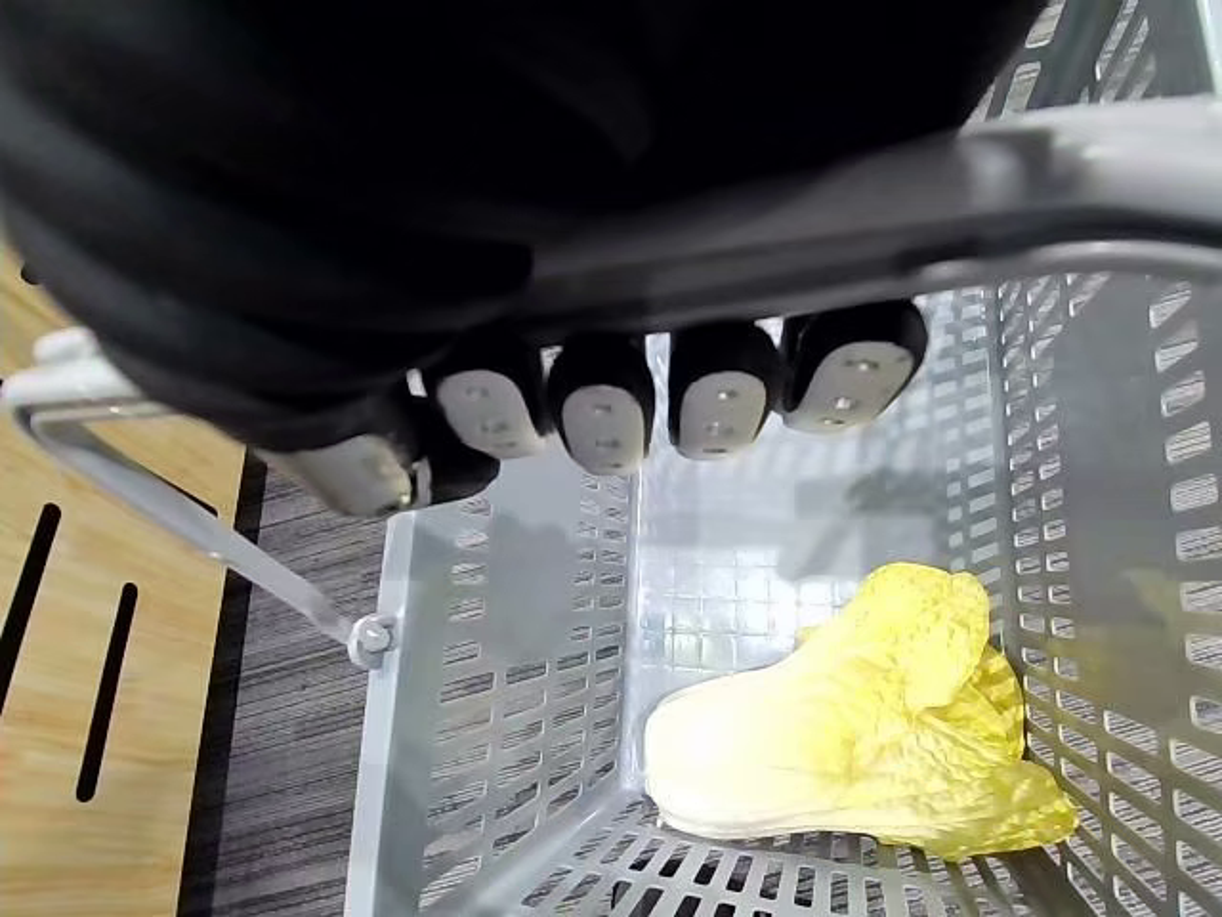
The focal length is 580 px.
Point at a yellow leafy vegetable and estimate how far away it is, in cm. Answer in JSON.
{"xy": [884, 734], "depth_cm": 26.4}
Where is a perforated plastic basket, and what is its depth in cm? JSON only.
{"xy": [1045, 459], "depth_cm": 24.2}
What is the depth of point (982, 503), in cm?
28.9
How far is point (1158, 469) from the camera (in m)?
0.15
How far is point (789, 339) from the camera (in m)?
0.08
